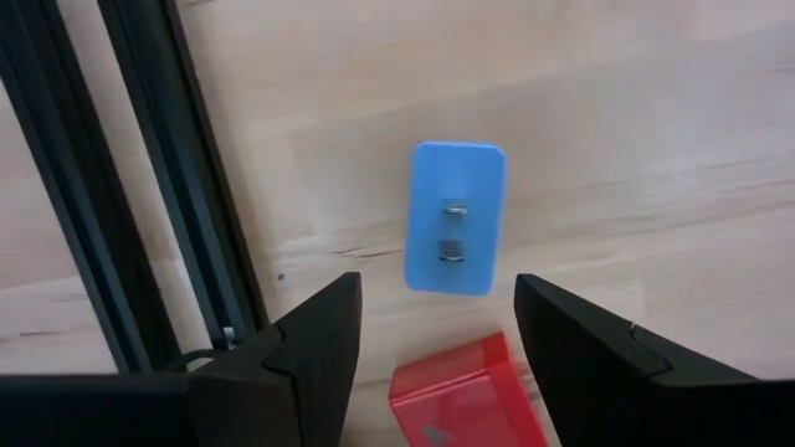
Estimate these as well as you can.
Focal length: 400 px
in-plane offset from the gripper's centerline to the blue block: right 0.3 inches, up 0.8 inches
planar TCP move to the black frame rail located at (40, 70): left 6.6 inches, up 2.4 inches
tool tip to the black frame rail located at (40, 70) along axis: 3.5 inches
the blue block ahead of fingertips along the tool axis: 0.9 inches
